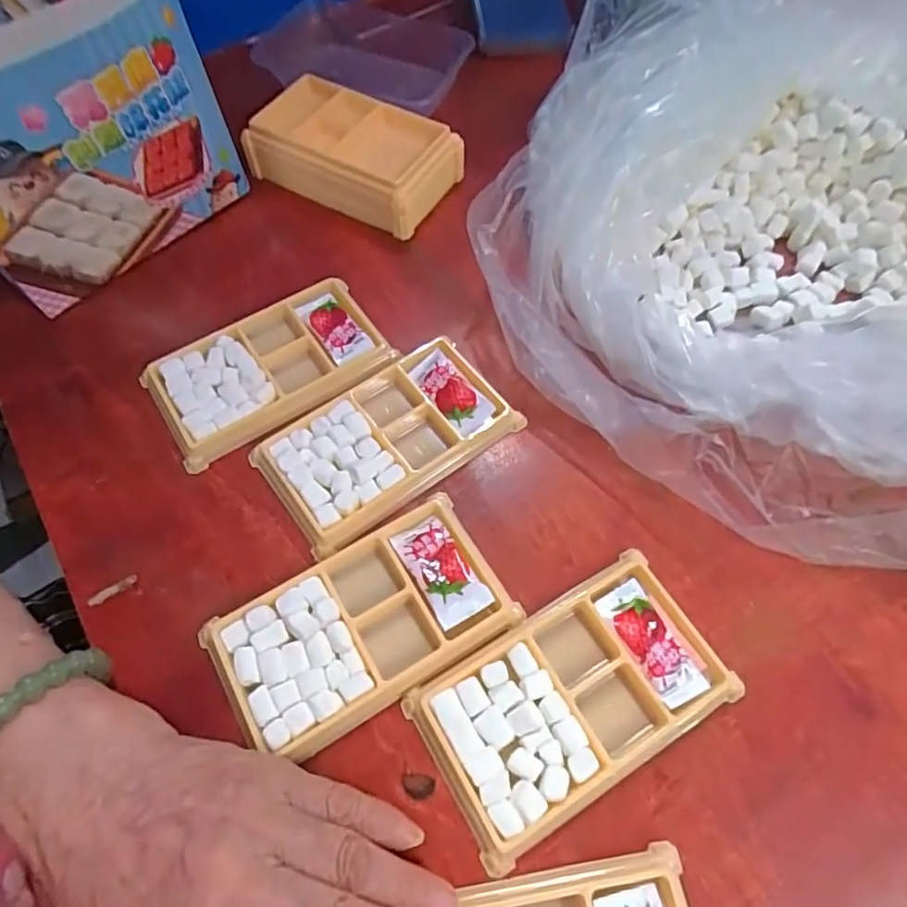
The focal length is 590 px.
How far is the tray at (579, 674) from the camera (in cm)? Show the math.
Endpoints: (449, 789), (683, 611)
Actual span ~ 13.4 cm
Span in the image = sqrt((683 - 449)**2 + (789 - 611)**2) = 294 px
Depth = focal length * actual span / span in the image = 590 * 13.4 / 294 = 26.9 cm
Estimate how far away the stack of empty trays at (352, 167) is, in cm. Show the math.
Endpoints: (259, 111), (447, 192)
Actual span ~ 15.1 cm
Span in the image = sqrt((447 - 259)**2 + (192 - 111)**2) = 205 px
Depth = focal length * actual span / span in the image = 590 * 15.1 / 205 = 43.5 cm
